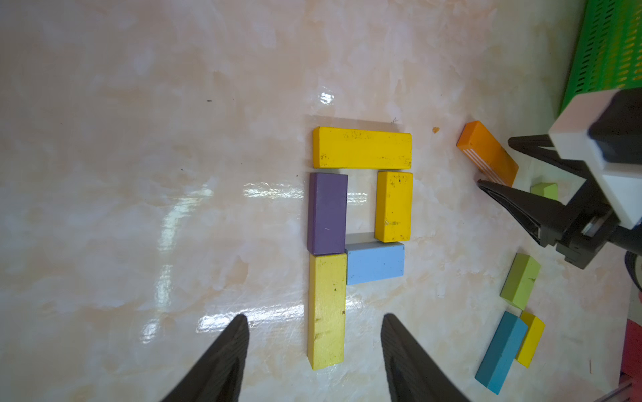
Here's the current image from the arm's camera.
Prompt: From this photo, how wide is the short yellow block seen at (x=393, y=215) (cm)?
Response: I'd say 3.3 centimetres.

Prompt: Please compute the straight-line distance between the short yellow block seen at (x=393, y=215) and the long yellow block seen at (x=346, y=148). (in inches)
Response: roughly 2.8 inches

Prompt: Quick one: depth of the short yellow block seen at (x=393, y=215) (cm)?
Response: Estimated at 20.1 centimetres.

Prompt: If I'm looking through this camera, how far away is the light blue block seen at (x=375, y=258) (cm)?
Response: I'd estimate 19.7 centimetres.

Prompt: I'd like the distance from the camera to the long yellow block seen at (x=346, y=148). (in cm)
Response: Close to 17.9 centimetres.

